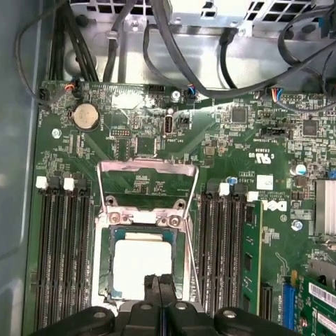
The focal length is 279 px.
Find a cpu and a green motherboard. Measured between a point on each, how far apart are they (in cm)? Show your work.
Cpu: at (141, 269), depth ≈ 20.7 cm
Green motherboard: at (149, 140), depth ≈ 22.3 cm
Gap in the image plane ≈ 9.8 cm
Depth gap = 22.3 - 20.7 = 1.6 cm
Distance = √(gap in the image plane² + depth gap²) = √(9.8² + 1.6²) = 9.9 cm
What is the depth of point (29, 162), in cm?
21.6
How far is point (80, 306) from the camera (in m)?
0.21
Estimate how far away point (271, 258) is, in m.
0.22
